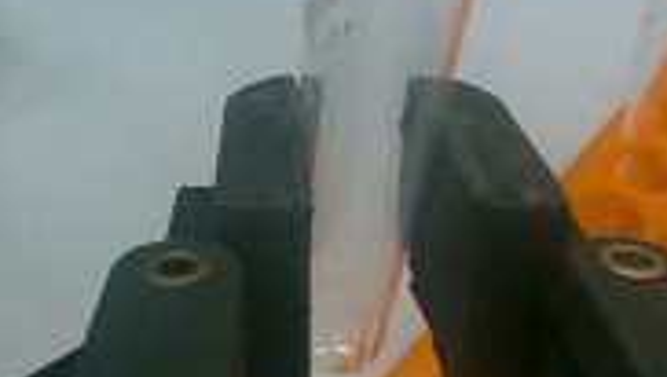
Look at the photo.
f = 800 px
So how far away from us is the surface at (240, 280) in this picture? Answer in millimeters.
~71 mm

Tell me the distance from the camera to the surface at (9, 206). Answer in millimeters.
~300 mm

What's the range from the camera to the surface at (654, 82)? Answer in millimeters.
~203 mm

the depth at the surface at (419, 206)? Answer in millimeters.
~92 mm

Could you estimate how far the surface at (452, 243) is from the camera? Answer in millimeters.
~85 mm

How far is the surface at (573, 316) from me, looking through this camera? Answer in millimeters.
~74 mm

